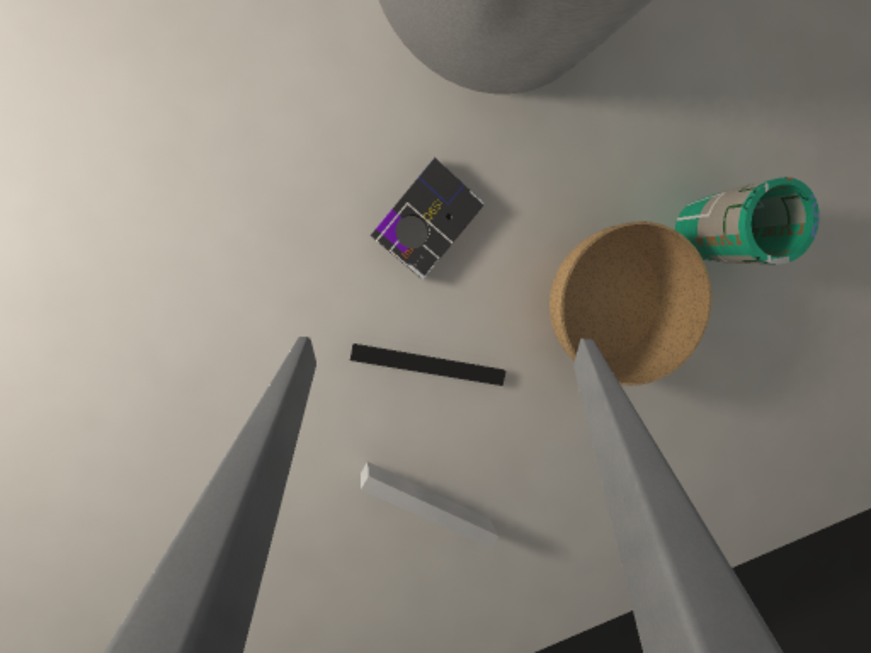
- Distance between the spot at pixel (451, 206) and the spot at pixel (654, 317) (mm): 171
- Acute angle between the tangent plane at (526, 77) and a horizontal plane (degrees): 88
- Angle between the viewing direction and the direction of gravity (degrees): 12
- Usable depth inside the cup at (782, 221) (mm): 62
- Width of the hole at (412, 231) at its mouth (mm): 22
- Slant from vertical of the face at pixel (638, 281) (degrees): 90
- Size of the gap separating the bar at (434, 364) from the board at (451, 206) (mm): 52
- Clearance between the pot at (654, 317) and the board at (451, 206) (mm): 64
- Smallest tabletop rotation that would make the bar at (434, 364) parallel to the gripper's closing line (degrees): 12
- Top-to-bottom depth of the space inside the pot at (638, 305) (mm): 38
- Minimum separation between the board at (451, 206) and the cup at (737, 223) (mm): 146
